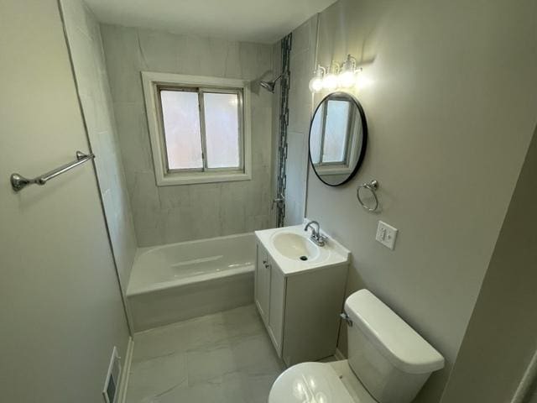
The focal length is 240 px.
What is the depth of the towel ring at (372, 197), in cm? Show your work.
Endpoints: (372, 180), (372, 212)
Real size ≈ 17.4 cm
Apparent size = 212 - 180 = 32 px
Depth = focal length · real size / apparent size = 240 · 17.4 / 32 = 130.5 cm
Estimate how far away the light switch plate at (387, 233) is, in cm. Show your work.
Endpoints: (378, 221), (393, 249)
Real size ≈ 16.5 cm
Apparent size = √((393 - 378)² + (249 - 221)²) = 32 px
Depth = focal length · real size / apparent size = 240 · 16.5 / 32 = 123.8 cm
